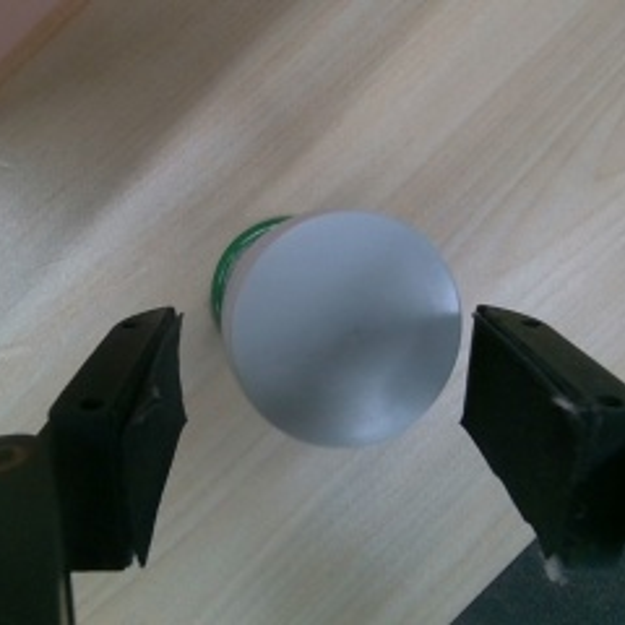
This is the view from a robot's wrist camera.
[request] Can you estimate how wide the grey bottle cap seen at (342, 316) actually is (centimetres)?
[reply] 4.0 centimetres.
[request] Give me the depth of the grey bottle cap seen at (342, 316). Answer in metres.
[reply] 0.093 metres.
